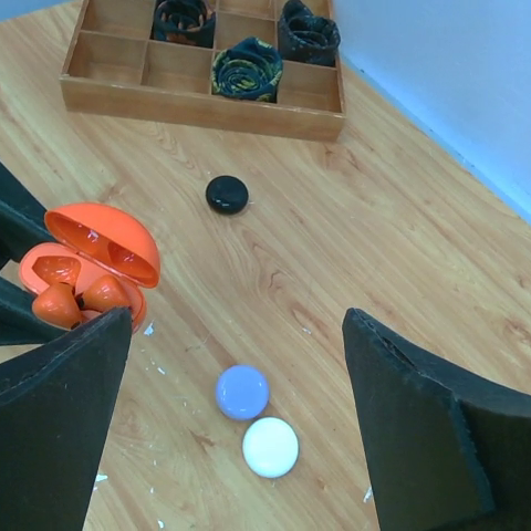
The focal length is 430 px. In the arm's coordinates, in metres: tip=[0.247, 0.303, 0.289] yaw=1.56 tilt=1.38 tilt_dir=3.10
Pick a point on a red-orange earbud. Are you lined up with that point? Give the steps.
Red-orange earbud: pixel (54, 306)
Going straight down, the gripper lands at: (191, 433)
Error right in the image ≈ -0.062 m
Error up in the image ≈ 0.002 m
Image right, in the arm's axes = (cos(yaw), sin(yaw)) = (cos(1.56), sin(1.56)) = (0.011, 1.000)
Image up, in the arm's axes = (-sin(yaw), cos(yaw)) = (-1.000, 0.011)
Move = error right × image right + error up × image up = -0.062 × (0.011, 1.000) + 0.002 × (-1.000, 0.011) = (-0.003, -0.062) m
New position = tip + move = (0.247, 0.303) + (-0.003, -0.062) = (0.244, 0.241) m
Length of the move = √((-0.003)² + (-0.062)²) = 0.062 m
Lined up (within 0.02 m)? 0.062 ≥ 0.02, so no
